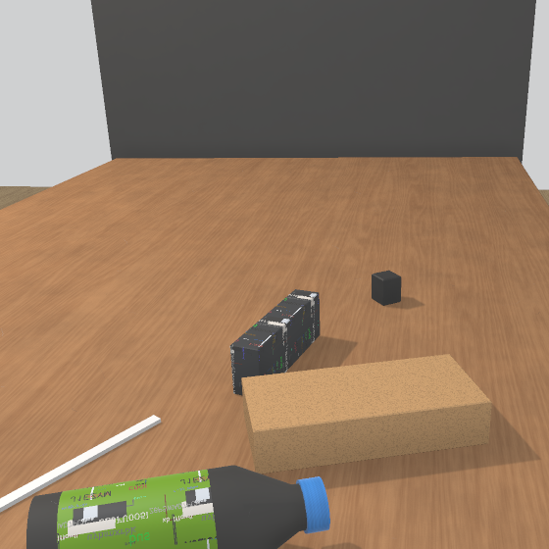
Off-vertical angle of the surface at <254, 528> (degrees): 22 deg
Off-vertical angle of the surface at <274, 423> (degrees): 89 deg
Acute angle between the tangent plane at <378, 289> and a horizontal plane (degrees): 90 deg
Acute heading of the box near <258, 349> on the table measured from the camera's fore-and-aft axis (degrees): 27 deg
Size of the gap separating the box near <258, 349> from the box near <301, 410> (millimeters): 22 mm
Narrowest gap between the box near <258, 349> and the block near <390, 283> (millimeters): 98 mm
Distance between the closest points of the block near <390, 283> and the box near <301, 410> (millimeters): 184 mm
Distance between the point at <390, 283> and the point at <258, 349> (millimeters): 232 mm
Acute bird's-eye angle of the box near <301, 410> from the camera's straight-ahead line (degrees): 82 deg
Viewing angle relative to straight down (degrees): 70 deg
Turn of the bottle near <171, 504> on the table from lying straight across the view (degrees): 11 deg
